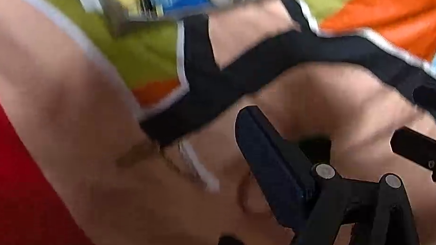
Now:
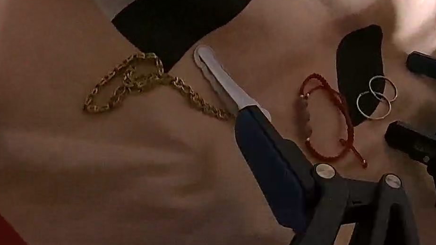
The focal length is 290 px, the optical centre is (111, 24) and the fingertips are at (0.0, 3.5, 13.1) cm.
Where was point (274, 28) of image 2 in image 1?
[233, 132]
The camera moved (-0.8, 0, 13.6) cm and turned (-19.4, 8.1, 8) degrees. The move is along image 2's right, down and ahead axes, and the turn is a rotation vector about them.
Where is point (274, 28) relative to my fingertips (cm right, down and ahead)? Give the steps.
In image 1: (233, 132)
Lens distortion: significant, but it mostly cancels in the depth
Corrected for the turn = (233, 132) rotated by (19.4, -8.1, -8) degrees = (188, 14)
Parallax in x = 188 - 274 = -86 px
Pixels from centre = 188 - 111 = 77 px
Depth = (focal length * move right - pixels from centre * move ahead) / parallax = (290 * (-0.8) - 77 * 13.6) / (-86) = (-232 - 1047.2) / (-86) = -1279.2 / (-86) = 14.9 cm
Right of the camera ≈ 9.4 cm
Down from the camera ≈ 0.2 cm
Offset = (right, down, depth) - fingertips = (9.4, 0.2, 14.9) - (0.0, 3.5, 13.1) = (9.4, -3.3, 1.8) cm
If I closed now, would that point be between the fingertips? no
